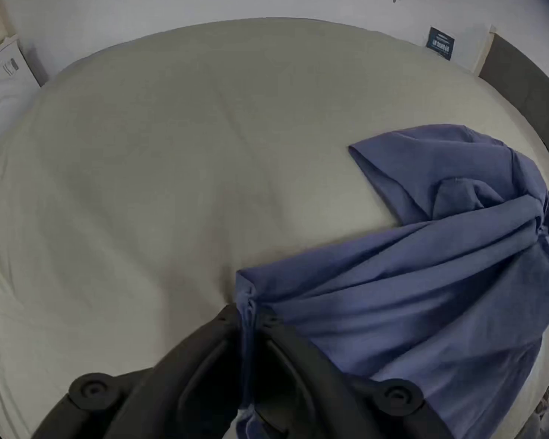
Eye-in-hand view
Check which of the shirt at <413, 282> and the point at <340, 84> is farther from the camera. the point at <340, 84>
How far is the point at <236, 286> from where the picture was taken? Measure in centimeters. 11.1cm
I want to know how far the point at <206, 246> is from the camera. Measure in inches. 4.8in
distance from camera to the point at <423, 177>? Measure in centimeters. 15.3cm
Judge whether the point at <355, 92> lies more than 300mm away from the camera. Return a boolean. false
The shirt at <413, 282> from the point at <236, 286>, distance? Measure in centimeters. 11.6cm
